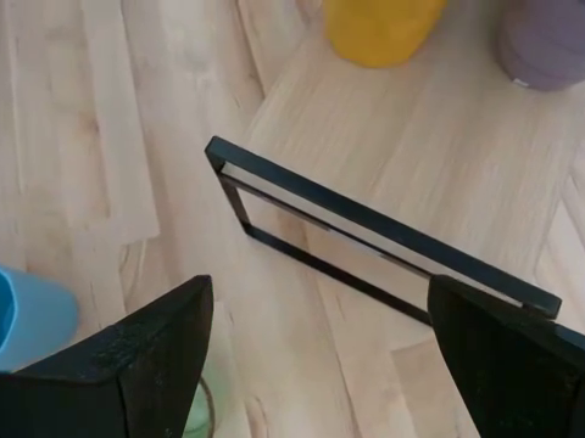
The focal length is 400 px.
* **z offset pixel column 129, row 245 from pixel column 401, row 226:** 18.2 centimeters
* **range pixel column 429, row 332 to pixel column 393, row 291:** 4.9 centimeters
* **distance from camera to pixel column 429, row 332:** 36.5 centimeters
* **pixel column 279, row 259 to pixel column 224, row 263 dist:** 5.4 centimeters
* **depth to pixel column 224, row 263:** 38.6 centimeters
